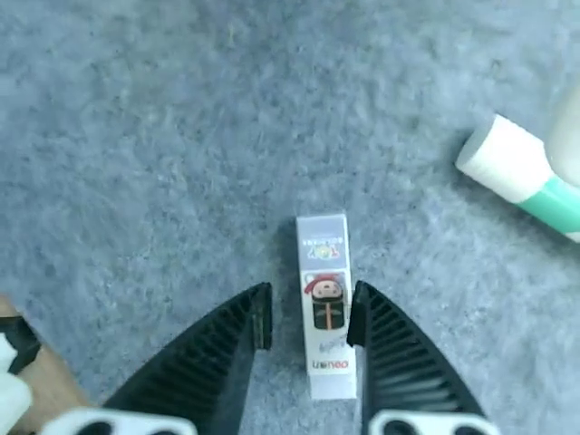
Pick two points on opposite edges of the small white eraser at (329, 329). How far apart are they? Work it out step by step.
Real size: about 6.1 cm
Edge pixels: (320, 215), (335, 399)
Size in the image = sqrt((335 - 320)^2 + (399 - 215)^2) = 185 px
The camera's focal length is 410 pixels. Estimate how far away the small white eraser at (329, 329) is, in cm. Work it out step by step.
Distance = focal length * real size / size in the image = 410 * 6.1 / 185 = 13.5 cm
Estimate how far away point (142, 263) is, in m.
0.15
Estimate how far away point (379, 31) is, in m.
0.14
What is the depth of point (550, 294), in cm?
14.4
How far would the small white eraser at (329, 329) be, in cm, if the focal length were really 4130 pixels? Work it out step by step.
Distance = focal length * real size / size in the image = 4130 * 6.1 / 185 = 136.2 cm
